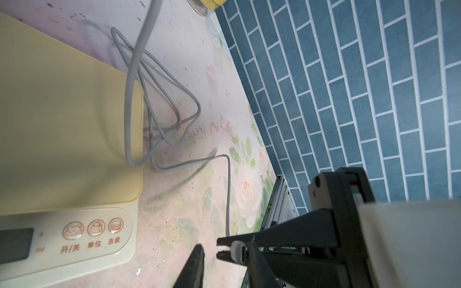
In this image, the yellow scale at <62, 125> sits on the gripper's left.
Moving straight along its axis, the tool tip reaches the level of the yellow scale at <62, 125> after 6.1 cm.
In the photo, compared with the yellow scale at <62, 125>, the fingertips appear lower.
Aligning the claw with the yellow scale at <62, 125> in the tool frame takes 12.8 cm to the left and 5.0 cm up.
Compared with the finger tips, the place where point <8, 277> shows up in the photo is lower.
